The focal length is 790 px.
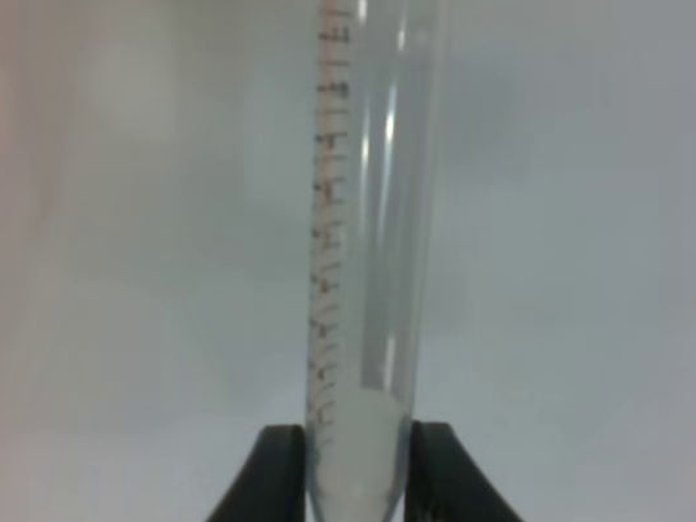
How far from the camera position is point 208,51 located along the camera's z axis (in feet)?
0.646

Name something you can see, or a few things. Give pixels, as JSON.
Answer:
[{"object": "clear graduated tube", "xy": [368, 227]}]

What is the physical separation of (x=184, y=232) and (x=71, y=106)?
0.135 ft

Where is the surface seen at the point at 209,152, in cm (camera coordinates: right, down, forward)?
(-3.5, -2.7, 19.7)

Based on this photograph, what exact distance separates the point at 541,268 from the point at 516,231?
1.1 cm

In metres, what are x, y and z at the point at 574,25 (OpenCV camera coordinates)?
(0.056, -0.059, 0.201)

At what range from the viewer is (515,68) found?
20.1cm

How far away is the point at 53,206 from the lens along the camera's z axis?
19.5cm

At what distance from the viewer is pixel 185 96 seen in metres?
0.197

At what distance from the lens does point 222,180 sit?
0.197 meters

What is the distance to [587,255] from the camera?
20.2cm

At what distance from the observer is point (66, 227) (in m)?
0.195

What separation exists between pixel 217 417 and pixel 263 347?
21mm

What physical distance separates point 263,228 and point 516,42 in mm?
78

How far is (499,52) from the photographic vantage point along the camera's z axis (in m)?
0.200
